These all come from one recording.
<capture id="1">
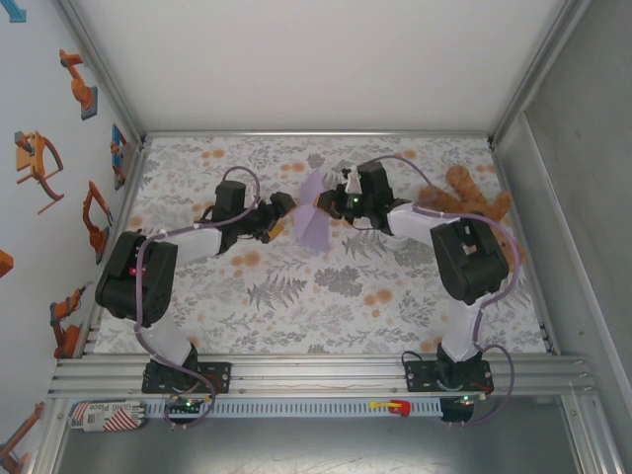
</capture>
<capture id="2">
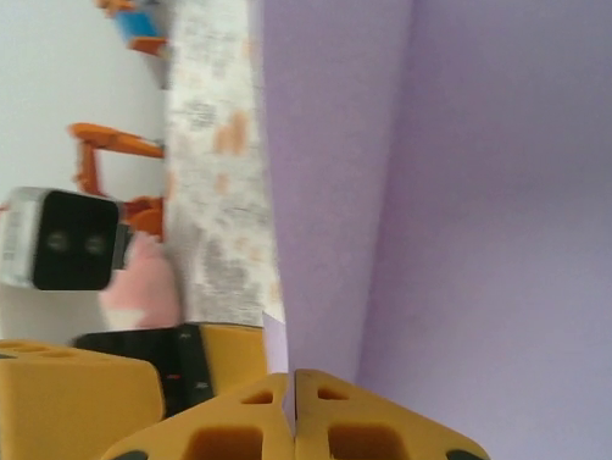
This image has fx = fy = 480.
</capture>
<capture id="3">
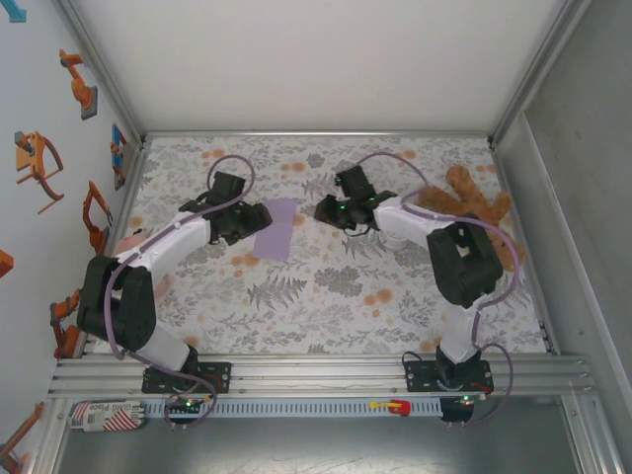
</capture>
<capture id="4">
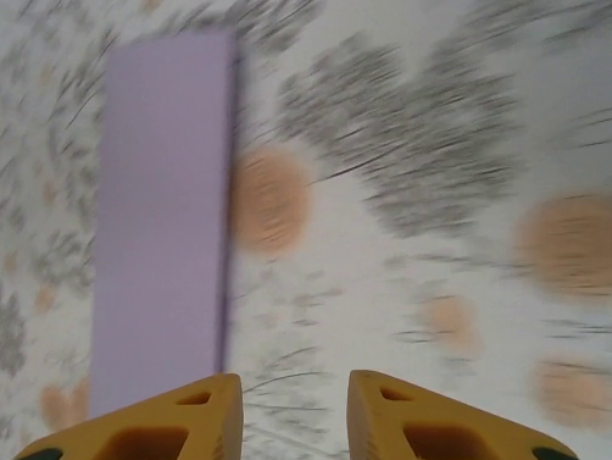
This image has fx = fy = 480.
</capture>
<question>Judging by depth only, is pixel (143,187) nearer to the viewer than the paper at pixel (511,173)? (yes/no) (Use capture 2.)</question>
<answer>no</answer>
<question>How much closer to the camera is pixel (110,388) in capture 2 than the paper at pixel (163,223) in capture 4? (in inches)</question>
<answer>3.8 in</answer>
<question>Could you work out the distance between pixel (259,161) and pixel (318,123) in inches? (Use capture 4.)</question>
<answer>about 1.2 in</answer>
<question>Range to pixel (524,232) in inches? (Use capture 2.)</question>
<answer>about 6.8 in</answer>
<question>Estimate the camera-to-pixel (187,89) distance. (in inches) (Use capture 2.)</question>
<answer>about 20.5 in</answer>
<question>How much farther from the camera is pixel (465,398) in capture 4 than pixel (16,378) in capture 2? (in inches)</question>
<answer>1.4 in</answer>
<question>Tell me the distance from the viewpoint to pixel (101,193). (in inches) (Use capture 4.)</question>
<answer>about 9.6 in</answer>
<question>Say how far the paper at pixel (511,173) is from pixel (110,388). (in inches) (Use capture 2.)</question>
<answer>about 5.8 in</answer>
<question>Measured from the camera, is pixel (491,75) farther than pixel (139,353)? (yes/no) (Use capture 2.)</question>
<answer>no</answer>
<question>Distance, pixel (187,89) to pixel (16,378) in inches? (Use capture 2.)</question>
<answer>about 17.9 in</answer>
